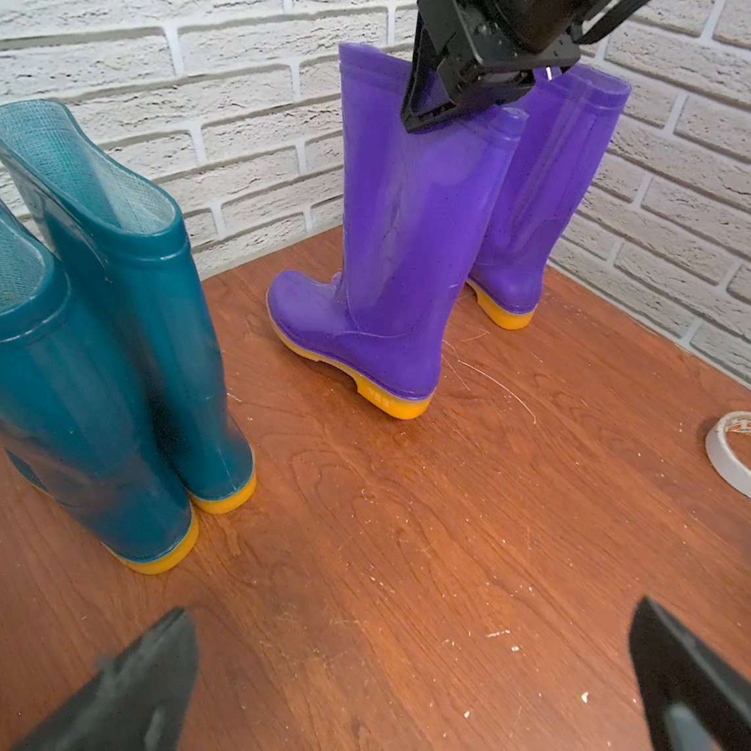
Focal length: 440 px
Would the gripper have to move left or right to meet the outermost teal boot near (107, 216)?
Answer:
left
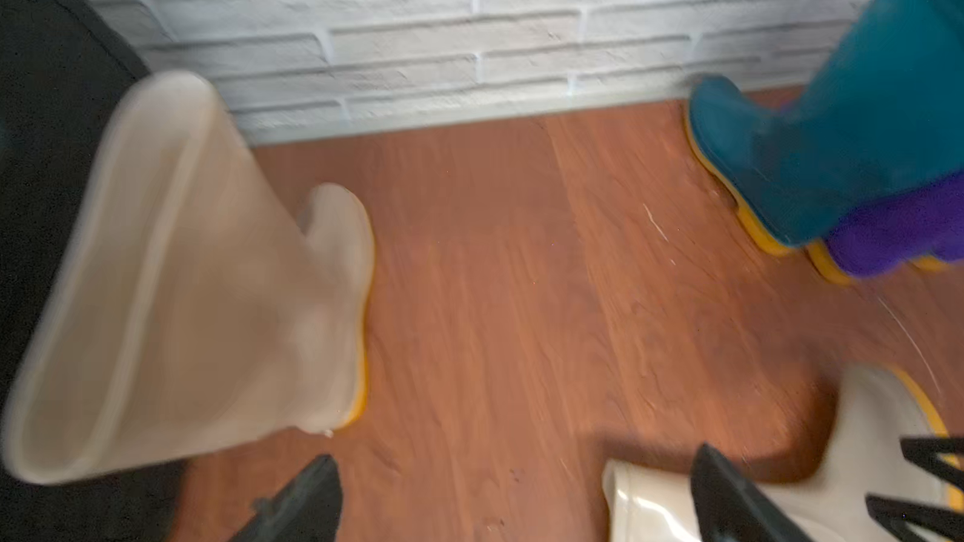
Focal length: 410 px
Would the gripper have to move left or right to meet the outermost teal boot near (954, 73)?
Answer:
right
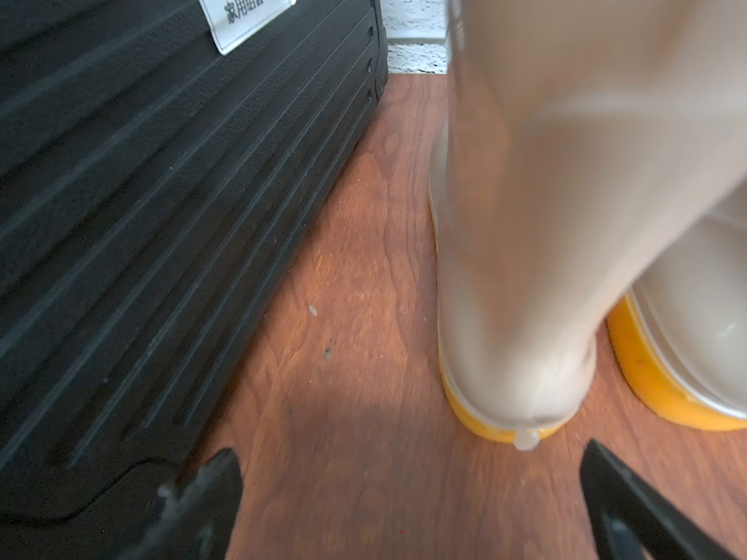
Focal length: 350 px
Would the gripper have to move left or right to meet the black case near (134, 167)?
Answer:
left
